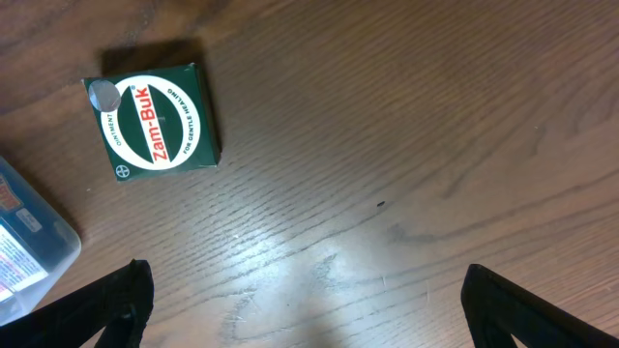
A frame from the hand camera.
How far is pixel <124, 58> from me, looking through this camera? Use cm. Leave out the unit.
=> 19.2
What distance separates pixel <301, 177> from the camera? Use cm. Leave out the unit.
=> 23.3
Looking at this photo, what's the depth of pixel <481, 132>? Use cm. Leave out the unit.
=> 23.9
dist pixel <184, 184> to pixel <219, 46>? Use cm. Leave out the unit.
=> 9.7
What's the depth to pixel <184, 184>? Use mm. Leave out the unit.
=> 224
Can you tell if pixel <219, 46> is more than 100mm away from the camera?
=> Yes.
